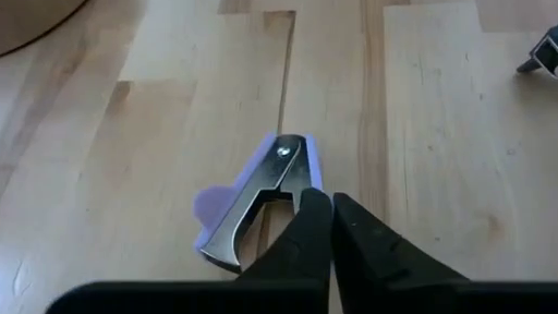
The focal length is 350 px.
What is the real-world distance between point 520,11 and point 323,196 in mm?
142

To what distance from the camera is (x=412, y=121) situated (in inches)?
5.65

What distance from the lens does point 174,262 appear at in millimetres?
137

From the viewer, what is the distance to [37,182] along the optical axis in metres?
0.165

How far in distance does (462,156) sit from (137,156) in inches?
5.40

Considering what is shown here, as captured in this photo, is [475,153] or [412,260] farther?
[475,153]

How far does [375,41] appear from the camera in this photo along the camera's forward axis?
0.165 meters

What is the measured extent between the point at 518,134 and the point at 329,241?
0.105m

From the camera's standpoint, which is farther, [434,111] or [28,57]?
[28,57]

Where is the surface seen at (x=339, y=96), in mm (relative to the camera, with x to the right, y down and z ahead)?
(27, -27, 155)

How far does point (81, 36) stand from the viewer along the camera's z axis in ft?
0.672

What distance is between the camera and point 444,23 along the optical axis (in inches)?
6.42

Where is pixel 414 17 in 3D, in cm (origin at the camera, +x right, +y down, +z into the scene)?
(6.7, -6.9, 16.8)

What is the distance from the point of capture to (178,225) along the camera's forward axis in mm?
143

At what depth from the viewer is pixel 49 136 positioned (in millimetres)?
175

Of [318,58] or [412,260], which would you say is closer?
[412,260]

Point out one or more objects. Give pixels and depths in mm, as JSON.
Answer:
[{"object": "staple remover", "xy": [257, 200], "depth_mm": 129}]

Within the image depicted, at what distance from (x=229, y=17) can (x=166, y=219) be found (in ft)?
0.366
